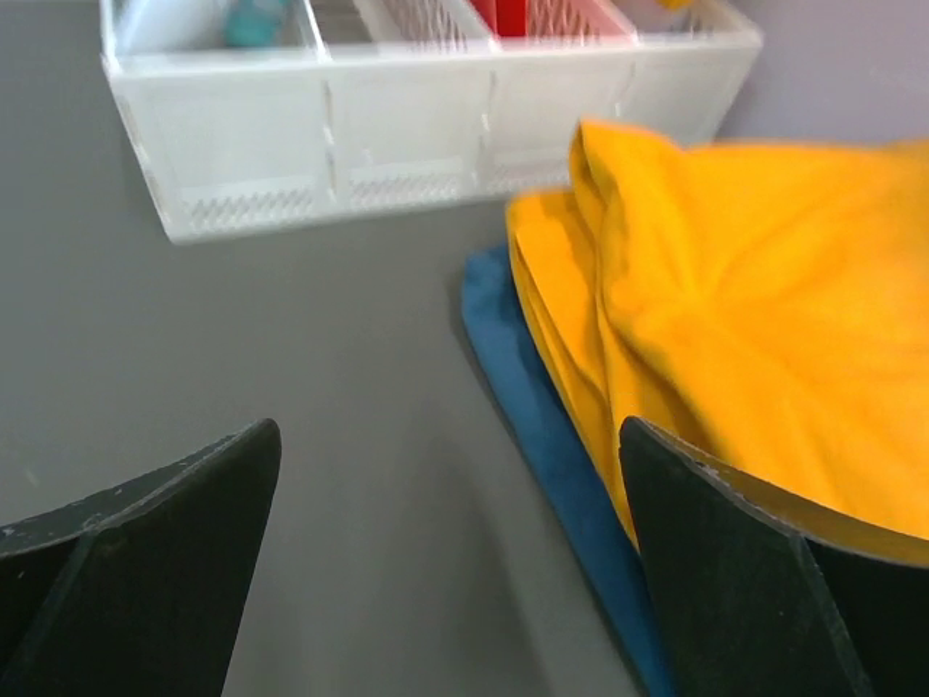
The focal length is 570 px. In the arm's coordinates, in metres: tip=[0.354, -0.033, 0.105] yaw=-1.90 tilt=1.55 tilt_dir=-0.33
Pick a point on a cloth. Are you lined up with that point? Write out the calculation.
Cloth: at (559, 463)
Where the gripper would land if it went straight down: (427, 547)
Error right in the picture ≈ 0.052 m
Error up in the picture ≈ 0.033 m
Picture right, in the arm's axes = (cos(yaw), sin(yaw)) = (cos(-1.90), sin(-1.90)) = (-0.323, -0.946)
Picture up, in the arm's axes = (-sin(yaw), cos(yaw)) = (0.946, -0.323)
Move = error right × picture right + error up × picture up = 0.052 × (-0.323, -0.946) + 0.033 × (0.946, -0.323) = (0.014, -0.060) m
Goal = tip + move = (0.354, -0.033) + (0.014, -0.060) = (0.368, -0.093) m
Length of the move = √(0.014² + (-0.060)²) = 0.062 m
Lined up (within 0.02 m)? 0.062 ≥ 0.02, so no
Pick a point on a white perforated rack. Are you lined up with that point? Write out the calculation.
White perforated rack: at (305, 131)
Where the gripper would land if it went straight down: (427, 547)
Error right in the picture ≈ -0.067 m
Error up in the picture ≈ 0.165 m
Picture right, in the arm's axes = (cos(yaw), sin(yaw)) = (cos(-1.90), sin(-1.90)) = (-0.323, -0.946)
Picture up, in the arm's axes = (-sin(yaw), cos(yaw)) = (0.946, -0.323)
Move = error right × picture right + error up × picture up = -0.067 × (-0.323, -0.946) + 0.165 × (0.946, -0.323) = (0.178, 0.010) m
Goal = tip + move = (0.354, -0.033) + (0.178, 0.010) = (0.532, -0.023) m
Length of the move = √(0.178² + 0.010²) = 0.178 m
Lined up (within 0.02 m)? 0.178 ≥ 0.02, so no
